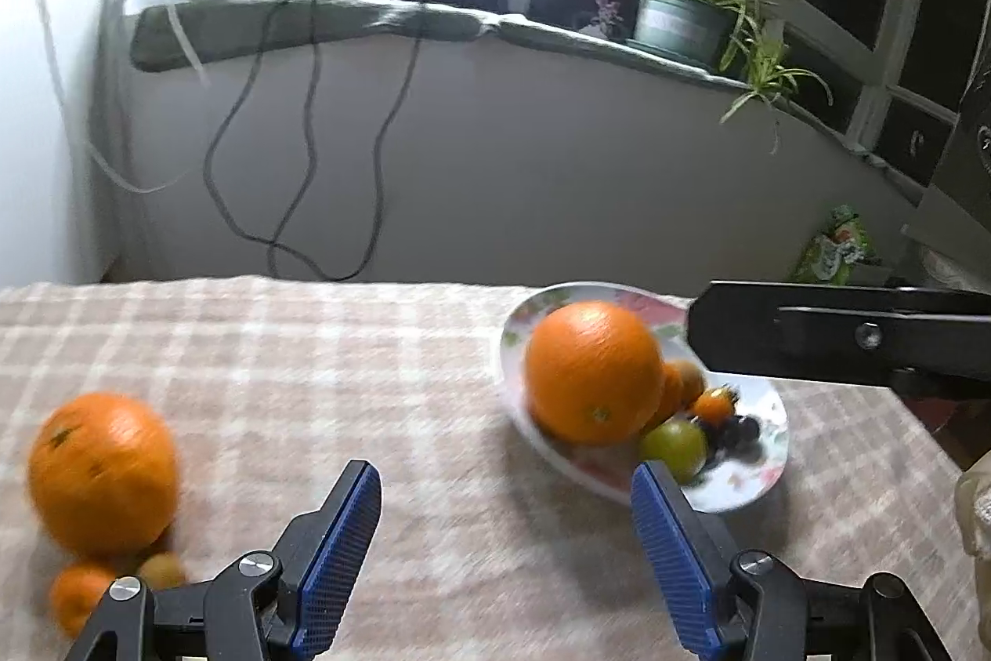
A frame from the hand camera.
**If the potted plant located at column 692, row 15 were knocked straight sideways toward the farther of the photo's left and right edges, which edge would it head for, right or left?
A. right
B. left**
B

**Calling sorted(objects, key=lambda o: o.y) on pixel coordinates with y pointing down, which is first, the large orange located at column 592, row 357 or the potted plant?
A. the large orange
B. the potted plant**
B

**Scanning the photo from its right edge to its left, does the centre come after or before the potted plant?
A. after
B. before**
A

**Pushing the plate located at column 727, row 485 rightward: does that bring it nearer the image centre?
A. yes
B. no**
B

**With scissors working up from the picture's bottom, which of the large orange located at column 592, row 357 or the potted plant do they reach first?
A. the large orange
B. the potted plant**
A

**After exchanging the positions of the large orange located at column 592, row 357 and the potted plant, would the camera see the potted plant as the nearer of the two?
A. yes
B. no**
A

